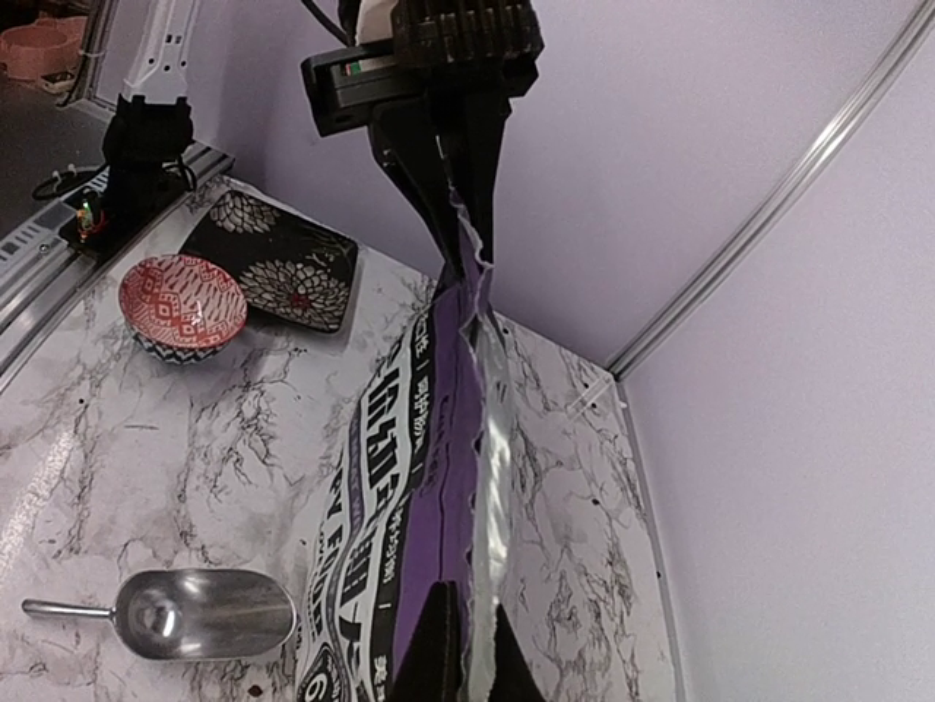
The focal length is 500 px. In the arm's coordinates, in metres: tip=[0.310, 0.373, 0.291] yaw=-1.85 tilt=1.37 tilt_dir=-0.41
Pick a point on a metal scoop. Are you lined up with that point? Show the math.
Metal scoop: at (170, 614)
Spot straight below the gripper: (365, 654)
Gap right in the image ≈ -0.054 m
Gap up in the image ≈ 0.052 m
Image right, in the arm's axes = (cos(yaw), sin(yaw)) = (cos(-1.85), sin(-1.85)) = (-0.276, -0.961)
Image up, in the arm's axes = (-sin(yaw), cos(yaw)) = (0.961, -0.276)
Move = gap right * image right + gap up * image up = -0.054 * (-0.276, -0.961) + 0.052 * (0.961, -0.276) = (0.065, 0.038) m
Goal = tip + move = (0.310, 0.373) + (0.065, 0.038) = (0.375, 0.411) m
Length of the move = sqrt(0.065^2 + 0.038^2) = 0.075 m
Lined up (within 0.02 m)? 0.075 >= 0.02, so no
